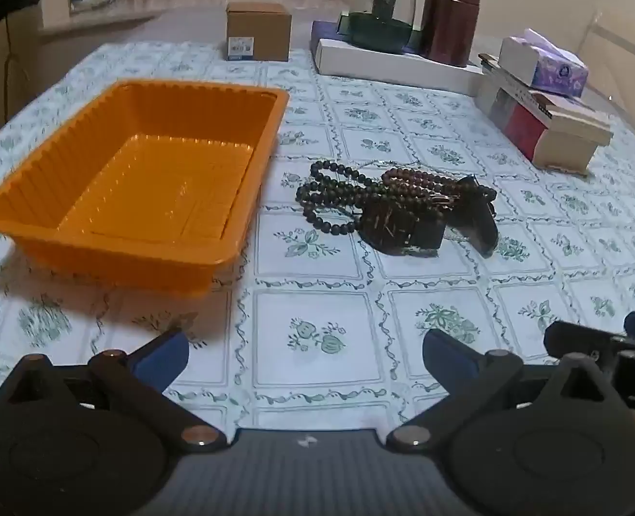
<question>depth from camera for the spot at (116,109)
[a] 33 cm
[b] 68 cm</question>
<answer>[a] 33 cm</answer>
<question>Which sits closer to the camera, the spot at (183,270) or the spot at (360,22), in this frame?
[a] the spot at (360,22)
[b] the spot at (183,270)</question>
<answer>[b] the spot at (183,270)</answer>
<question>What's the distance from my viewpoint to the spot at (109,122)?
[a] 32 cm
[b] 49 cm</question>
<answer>[a] 32 cm</answer>
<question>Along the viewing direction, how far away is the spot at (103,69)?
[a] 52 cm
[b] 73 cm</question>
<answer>[a] 52 cm</answer>
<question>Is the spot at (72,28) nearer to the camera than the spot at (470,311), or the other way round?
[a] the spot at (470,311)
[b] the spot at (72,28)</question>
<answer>[a] the spot at (470,311)</answer>
